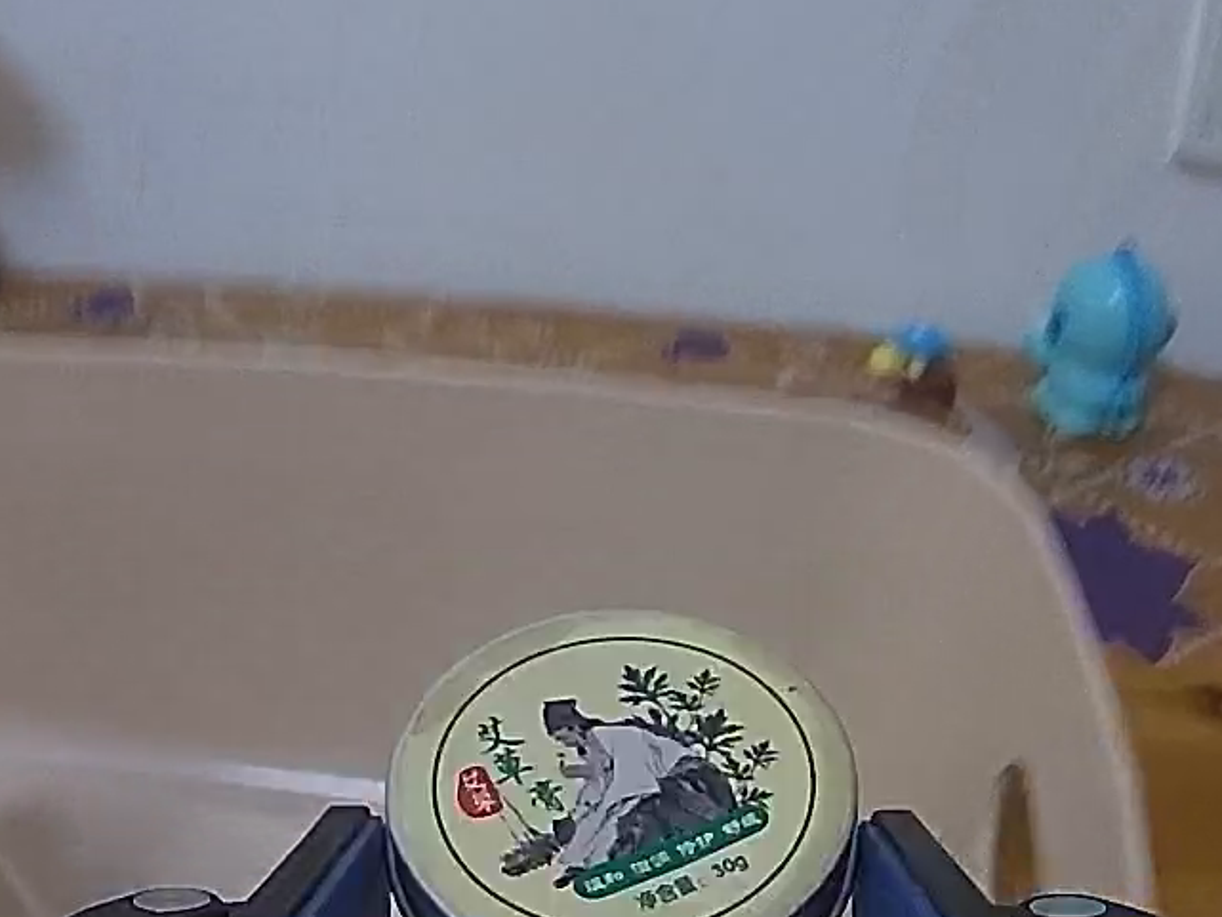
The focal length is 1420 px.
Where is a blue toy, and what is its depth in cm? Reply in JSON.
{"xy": [1108, 325], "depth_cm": 48.2}
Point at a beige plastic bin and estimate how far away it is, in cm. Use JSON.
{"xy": [134, 609], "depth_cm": 32.3}
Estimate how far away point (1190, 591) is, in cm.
43.5
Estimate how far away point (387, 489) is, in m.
0.301
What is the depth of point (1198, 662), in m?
0.404
